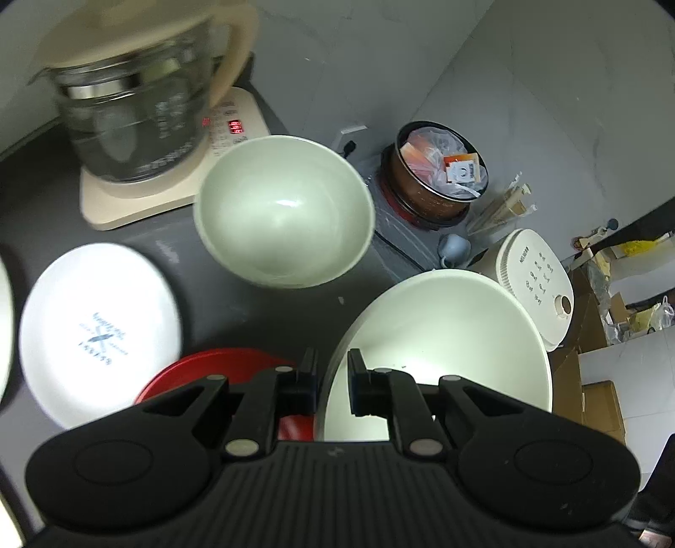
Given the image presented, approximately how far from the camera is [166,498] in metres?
0.040

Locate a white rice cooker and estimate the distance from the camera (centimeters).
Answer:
(536, 282), 42.3 centimeters

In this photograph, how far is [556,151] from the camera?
1.743 ft

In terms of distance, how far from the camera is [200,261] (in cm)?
28.3

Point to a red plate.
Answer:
(220, 371)

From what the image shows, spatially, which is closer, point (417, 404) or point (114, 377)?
point (417, 404)

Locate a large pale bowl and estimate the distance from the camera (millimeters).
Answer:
(438, 337), 200 millimeters

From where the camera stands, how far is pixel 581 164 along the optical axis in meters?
0.493

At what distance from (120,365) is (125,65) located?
0.237 metres

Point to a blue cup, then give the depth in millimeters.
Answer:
(454, 249), 643 millimeters

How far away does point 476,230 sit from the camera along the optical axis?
69.9 centimetres

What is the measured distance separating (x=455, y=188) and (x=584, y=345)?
0.630 meters

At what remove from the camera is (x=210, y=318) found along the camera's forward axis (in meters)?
0.269

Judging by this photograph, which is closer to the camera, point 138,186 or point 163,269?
point 138,186

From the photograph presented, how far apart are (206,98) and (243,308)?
7.78 inches

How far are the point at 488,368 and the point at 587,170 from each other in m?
0.616

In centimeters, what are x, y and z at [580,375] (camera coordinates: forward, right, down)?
(68.1, 72.2, 27.9)

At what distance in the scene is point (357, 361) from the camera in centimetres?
12.7

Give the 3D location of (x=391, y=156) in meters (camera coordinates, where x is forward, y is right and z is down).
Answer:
(0.641, 0.125, -0.270)

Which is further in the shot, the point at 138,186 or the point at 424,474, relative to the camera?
the point at 138,186

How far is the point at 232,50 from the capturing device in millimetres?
251
